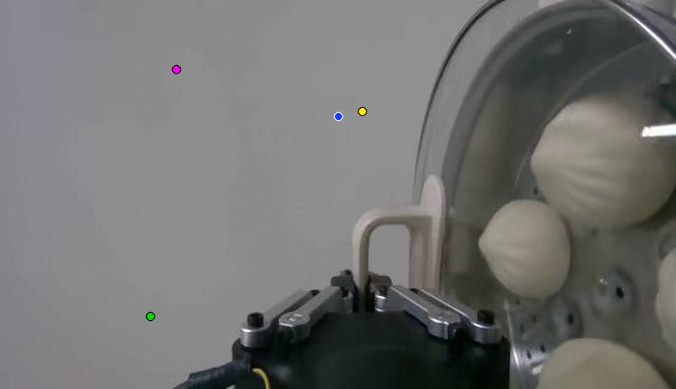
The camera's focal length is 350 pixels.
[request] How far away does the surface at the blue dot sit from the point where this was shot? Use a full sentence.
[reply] In camera coordinates, the surface at the blue dot has a depth of 50.0 cm.
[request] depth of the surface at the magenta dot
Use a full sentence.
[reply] As far as I can tell, the surface at the magenta dot is 50.6 cm from the camera.
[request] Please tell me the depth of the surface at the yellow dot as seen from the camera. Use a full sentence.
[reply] The camera sees the surface at the yellow dot at a depth of 49.9 cm.
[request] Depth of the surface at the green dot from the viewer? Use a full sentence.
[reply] Looking through the camera, the surface at the green dot is about 54.1 cm away.
